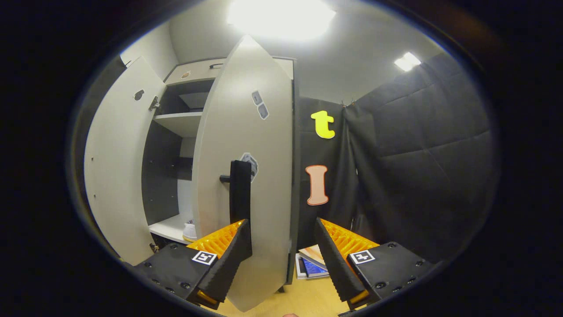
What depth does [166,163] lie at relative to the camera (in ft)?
1.498

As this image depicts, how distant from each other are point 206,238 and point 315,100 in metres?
1.256

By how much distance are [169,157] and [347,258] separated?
2.325ft

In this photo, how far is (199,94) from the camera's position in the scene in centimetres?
49.0

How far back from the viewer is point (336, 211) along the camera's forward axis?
89.0cm

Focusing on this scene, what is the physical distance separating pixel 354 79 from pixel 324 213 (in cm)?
130.9

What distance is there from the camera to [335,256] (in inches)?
2.92

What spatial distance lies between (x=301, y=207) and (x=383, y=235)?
1.990 ft

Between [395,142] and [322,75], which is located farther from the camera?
[322,75]

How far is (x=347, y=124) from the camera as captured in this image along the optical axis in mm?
1036

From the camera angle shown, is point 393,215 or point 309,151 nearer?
point 393,215

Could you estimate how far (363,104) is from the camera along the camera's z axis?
852 millimetres

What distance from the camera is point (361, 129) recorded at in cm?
87.4

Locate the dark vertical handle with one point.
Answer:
(239, 189)

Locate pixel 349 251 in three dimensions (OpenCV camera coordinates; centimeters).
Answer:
(4.9, 7.5, 7.6)

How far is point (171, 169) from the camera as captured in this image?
50.0 cm

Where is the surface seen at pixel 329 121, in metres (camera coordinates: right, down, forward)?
(0.368, -0.365, 1.040)

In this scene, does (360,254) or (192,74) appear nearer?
(360,254)
